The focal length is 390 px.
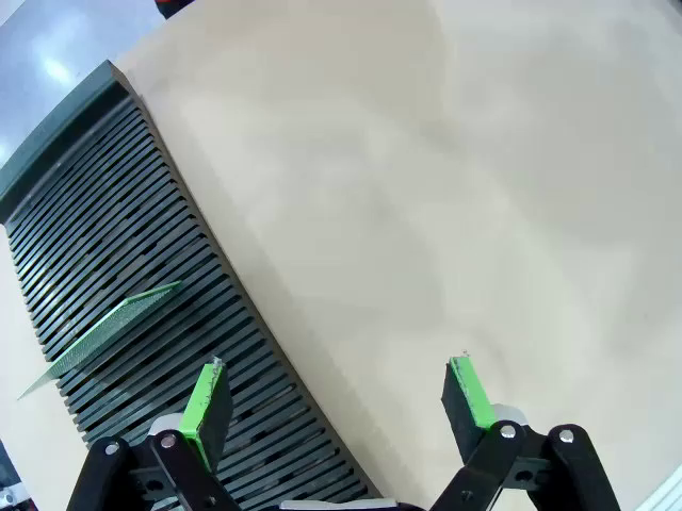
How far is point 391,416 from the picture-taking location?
236mm

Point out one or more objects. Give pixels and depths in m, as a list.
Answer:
- tan table (448, 191): 0.252 m
- PCB (112, 325): 0.224 m

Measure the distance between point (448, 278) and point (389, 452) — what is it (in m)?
0.122

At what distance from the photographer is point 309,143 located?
0.267 metres

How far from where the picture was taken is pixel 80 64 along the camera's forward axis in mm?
1463

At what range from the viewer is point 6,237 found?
0.289 metres

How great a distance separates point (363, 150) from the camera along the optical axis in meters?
0.262

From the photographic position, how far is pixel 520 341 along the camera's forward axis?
0.767 ft

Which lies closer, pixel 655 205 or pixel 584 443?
pixel 584 443

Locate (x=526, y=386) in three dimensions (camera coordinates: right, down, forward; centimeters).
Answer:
(12.5, 8.4, 22.9)

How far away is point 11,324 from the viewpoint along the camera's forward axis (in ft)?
0.897

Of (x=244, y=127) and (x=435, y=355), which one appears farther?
(x=244, y=127)

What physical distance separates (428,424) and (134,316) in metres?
0.208

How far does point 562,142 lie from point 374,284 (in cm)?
18.0

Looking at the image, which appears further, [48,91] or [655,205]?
[48,91]

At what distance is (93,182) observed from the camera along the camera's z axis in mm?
256

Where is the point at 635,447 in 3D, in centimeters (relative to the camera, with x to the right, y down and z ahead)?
(22.9, 14.5, 21.0)

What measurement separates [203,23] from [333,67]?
14.3 cm
